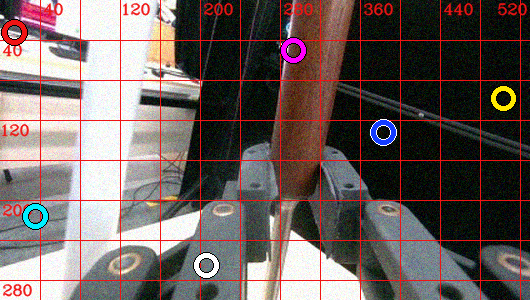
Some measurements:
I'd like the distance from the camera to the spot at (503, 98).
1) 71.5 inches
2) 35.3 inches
2)
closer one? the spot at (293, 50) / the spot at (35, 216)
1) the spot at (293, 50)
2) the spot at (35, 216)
1)
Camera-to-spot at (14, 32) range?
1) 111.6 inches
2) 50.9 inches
2)
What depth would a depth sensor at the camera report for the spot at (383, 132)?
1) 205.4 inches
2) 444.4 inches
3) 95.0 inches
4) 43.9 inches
4)
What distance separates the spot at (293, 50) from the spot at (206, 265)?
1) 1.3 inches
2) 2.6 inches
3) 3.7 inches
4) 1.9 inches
2)
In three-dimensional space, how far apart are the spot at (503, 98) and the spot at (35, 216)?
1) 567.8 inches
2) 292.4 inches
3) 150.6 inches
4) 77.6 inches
4)
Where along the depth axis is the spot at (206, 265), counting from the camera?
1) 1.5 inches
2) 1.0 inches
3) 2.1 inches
3)
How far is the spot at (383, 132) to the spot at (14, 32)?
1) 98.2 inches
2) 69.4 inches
2)
